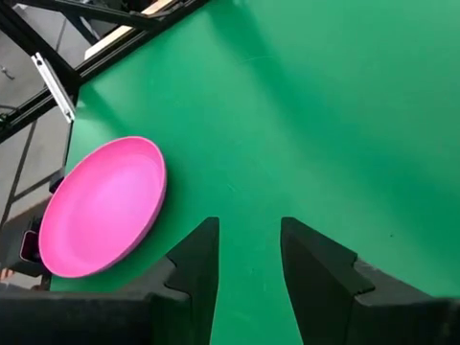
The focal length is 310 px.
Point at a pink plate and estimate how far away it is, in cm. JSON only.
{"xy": [103, 209], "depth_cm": 41.1}
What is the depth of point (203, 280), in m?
0.07
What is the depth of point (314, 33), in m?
0.42
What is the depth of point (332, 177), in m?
0.29
